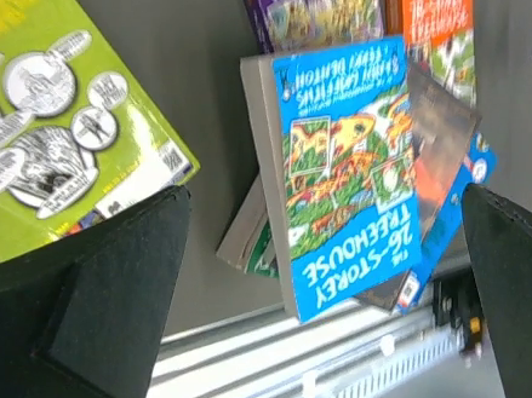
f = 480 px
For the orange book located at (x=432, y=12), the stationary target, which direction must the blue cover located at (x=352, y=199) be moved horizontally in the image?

Right

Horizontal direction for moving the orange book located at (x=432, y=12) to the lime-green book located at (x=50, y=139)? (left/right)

Left

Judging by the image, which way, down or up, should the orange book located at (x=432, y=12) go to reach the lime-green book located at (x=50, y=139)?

Down

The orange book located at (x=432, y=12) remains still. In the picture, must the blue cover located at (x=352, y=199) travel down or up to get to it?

Up

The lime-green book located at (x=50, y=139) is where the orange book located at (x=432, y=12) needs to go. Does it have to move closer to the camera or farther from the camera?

Closer

